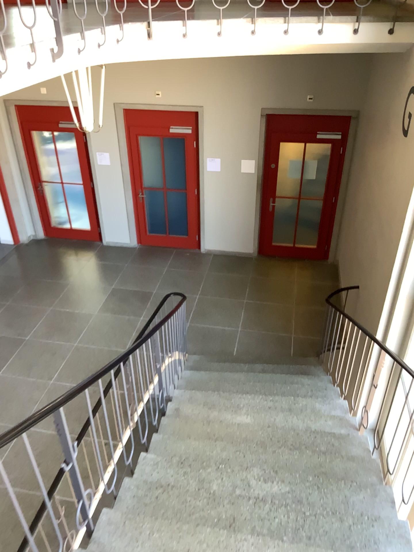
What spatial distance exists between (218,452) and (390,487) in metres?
1.13

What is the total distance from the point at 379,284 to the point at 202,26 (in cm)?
277

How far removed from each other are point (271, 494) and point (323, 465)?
0.54 meters

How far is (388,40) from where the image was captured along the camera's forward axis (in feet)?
12.8

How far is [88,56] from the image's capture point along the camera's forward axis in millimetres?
3230

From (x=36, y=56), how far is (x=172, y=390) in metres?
2.89

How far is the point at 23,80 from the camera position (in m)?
2.58

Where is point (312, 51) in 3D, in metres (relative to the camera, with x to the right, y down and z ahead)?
(0.93, -1.90, 4.00)

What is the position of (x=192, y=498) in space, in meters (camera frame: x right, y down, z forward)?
(-0.08, 1.31, 2.64)

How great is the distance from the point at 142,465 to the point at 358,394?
2.02m

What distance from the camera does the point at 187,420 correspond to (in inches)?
147

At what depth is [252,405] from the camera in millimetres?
4109

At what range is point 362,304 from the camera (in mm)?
4855

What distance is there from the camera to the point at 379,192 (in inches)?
186

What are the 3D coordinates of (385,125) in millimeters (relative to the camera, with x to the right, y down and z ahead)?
(1821, -1468, 4656)

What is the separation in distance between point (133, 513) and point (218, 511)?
0.45 meters

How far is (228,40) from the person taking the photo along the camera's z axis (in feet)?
12.7

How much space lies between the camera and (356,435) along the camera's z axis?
11.8 feet
